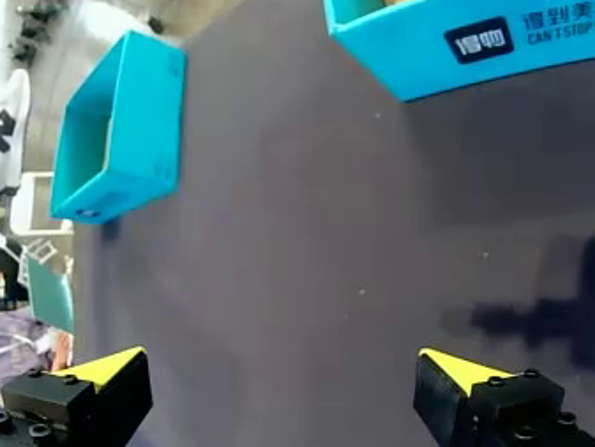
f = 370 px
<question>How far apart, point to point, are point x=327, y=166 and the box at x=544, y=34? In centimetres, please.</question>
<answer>28.1cm.</answer>
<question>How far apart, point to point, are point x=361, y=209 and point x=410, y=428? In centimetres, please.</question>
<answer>23.9cm.</answer>
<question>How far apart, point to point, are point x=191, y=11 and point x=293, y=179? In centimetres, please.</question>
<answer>246.6cm.</answer>
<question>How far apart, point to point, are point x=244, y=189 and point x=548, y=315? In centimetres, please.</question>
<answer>40.7cm.</answer>
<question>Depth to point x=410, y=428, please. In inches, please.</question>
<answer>12.8in.</answer>
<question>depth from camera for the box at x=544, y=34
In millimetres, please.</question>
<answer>234mm.</answer>
